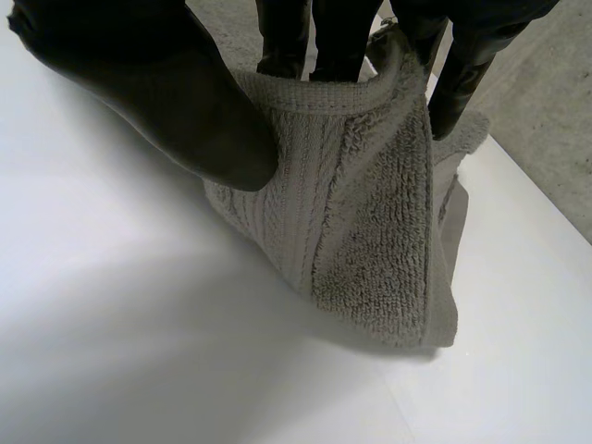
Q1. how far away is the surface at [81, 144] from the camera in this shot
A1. 8.1 inches.

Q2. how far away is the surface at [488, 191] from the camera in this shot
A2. 18.4 inches.

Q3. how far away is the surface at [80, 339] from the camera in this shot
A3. 6.0 inches.

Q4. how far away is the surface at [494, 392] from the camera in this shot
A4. 10.2 inches.

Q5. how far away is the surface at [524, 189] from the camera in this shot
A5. 21.9 inches.

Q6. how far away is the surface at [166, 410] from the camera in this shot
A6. 6.0 inches.

